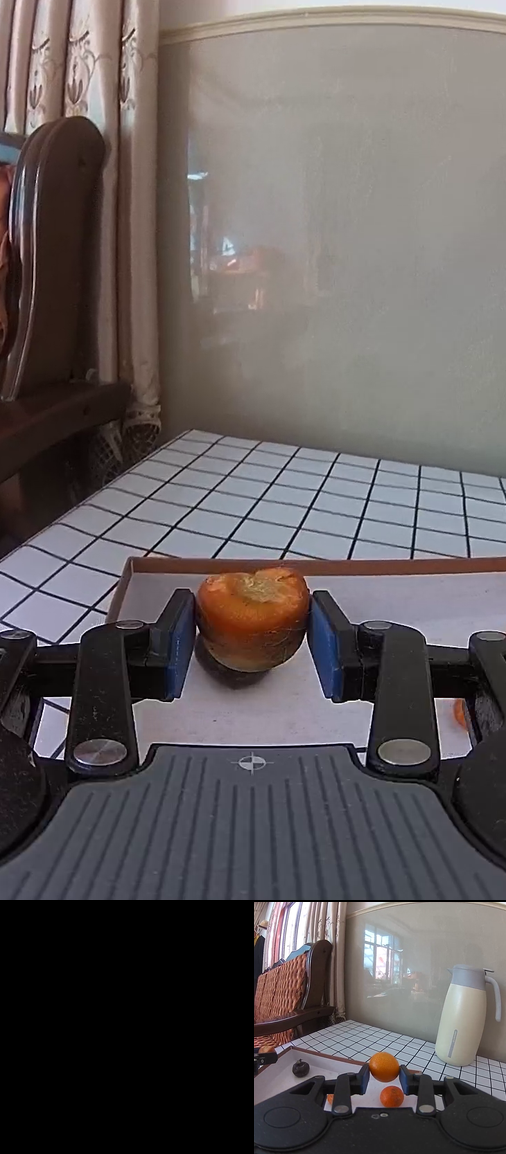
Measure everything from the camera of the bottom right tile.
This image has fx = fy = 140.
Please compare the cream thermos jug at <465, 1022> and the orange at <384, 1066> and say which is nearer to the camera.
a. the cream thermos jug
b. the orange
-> b.
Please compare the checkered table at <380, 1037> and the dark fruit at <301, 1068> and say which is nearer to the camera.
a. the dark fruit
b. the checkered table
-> a.
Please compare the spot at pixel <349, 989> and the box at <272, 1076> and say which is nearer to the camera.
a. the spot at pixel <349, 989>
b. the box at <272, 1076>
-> b.
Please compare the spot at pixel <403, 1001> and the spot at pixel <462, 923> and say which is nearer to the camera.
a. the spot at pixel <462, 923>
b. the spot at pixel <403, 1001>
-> a.
